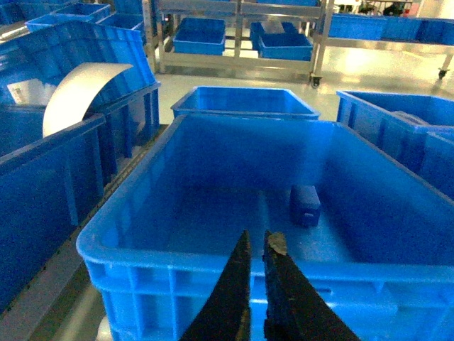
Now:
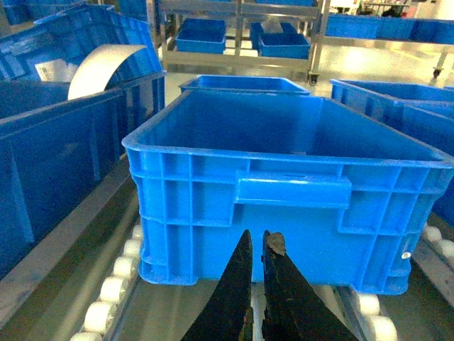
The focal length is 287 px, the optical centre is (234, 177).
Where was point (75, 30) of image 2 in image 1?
[51, 46]
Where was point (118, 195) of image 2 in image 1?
hidden
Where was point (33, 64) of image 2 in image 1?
[6, 84]
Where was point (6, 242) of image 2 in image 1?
out of view
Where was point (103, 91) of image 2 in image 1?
[81, 121]
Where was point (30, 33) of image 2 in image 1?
[1, 49]
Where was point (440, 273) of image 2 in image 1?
out of view
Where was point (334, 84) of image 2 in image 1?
[342, 96]
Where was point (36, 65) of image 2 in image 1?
[9, 86]
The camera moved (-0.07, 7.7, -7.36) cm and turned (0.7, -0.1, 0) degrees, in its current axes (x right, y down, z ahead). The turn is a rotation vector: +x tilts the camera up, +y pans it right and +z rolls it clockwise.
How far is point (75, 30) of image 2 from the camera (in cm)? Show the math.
In image 1: (51, 46)
Lens distortion: small
Corrected for the turn = (51, 46) rotated by (-0.7, 0.1, 0) degrees = (53, 50)
Disparity in x = 53 - 75 = -22 px
Pixels from centre = 53 - 234 = -181 px
Depth = (focal length * move right - pixels from centre * move ahead) / disparity = (287 * (-0.07) - (-181) * (-7.36)) / (-22) = (-20.09 - 1332.16) / (-22) = -1352.25 / (-22) = 61.5 cm
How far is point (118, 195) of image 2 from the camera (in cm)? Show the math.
In image 1: hidden, so can't triangulate
Depth ≈ 49.0 cm
